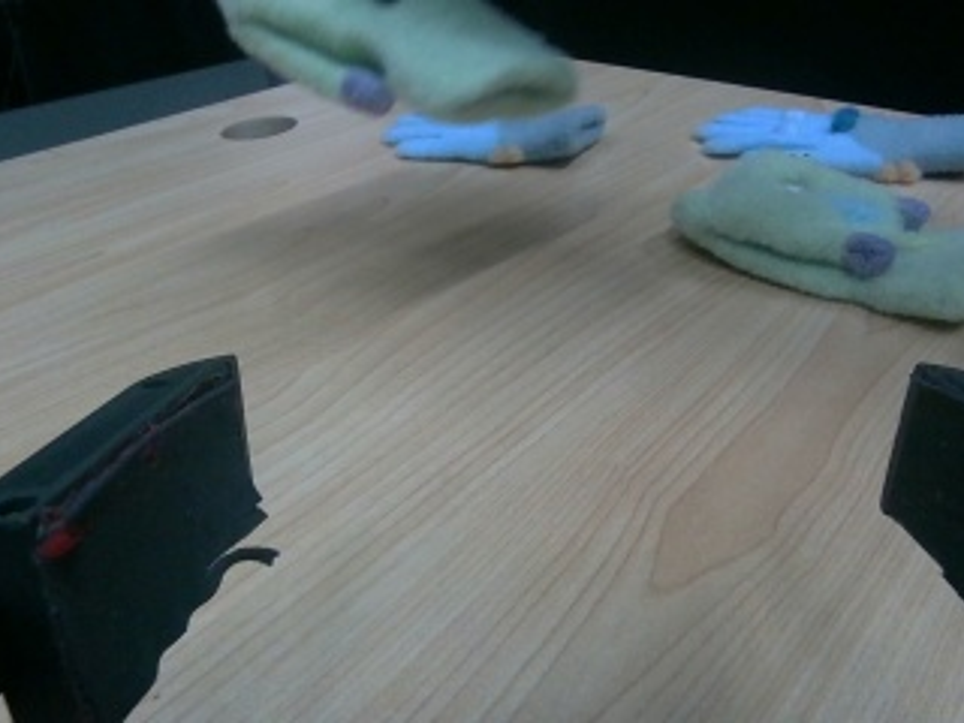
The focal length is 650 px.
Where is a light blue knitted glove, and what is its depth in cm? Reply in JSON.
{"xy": [543, 140], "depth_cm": 34.0}
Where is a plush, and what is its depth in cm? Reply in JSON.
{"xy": [805, 224], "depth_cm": 23.1}
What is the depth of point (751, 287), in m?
0.242
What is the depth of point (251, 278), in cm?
26.8
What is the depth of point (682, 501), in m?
0.164
